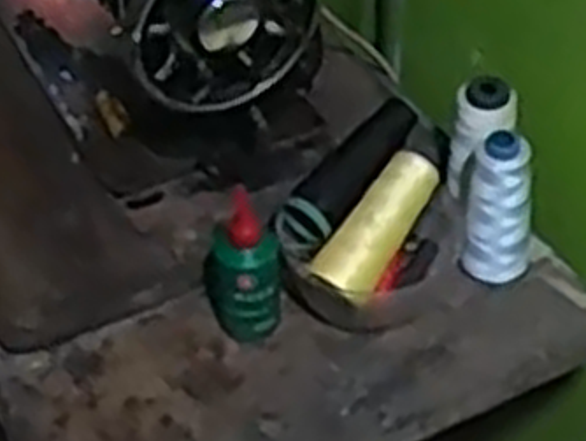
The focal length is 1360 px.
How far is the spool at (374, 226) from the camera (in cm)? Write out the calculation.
Endpoints: (425, 157), (333, 288)
Real size ≈ 10.5 cm
Apparent size = sqrt((425 - 333)^2 + (288 - 157)^2) = 160 px
Depth = focal length * real size / apparent size = 1360 * 10.5 / 160 = 89.2 cm
